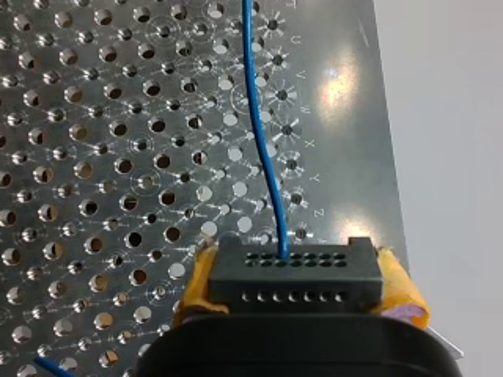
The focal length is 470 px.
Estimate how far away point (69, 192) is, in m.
0.248
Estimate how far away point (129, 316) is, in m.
0.250
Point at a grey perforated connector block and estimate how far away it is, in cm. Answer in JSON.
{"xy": [326, 280], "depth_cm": 10.9}
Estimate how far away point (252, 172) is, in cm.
26.5
